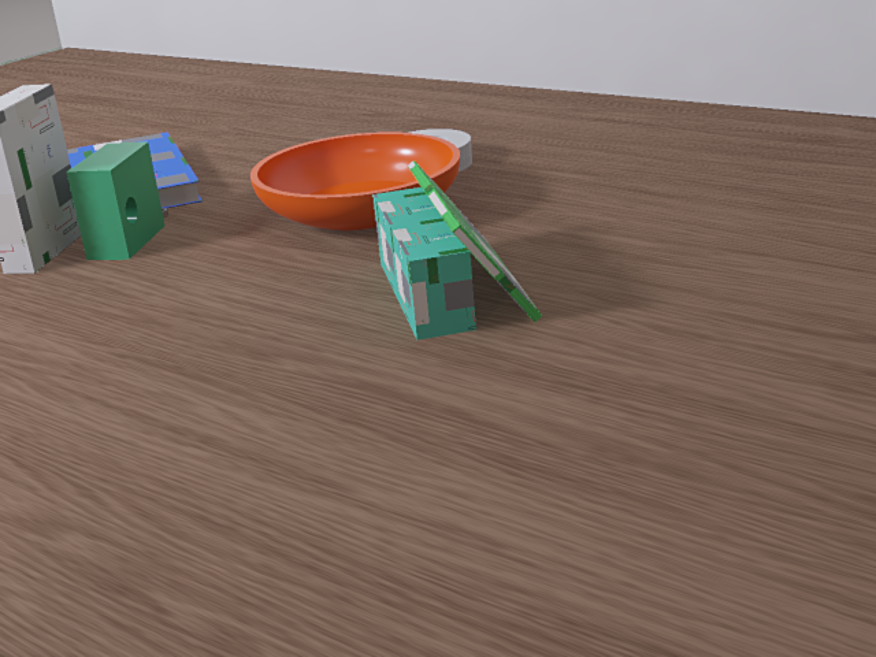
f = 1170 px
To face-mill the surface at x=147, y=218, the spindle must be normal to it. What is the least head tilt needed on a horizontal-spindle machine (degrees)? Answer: 0°.
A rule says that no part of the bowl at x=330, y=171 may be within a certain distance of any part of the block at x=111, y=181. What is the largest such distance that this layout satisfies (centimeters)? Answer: 7.0 centimetres.
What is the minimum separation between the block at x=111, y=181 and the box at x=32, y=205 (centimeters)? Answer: 2.6 centimetres.
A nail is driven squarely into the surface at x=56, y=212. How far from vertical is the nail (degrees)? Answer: 90°.
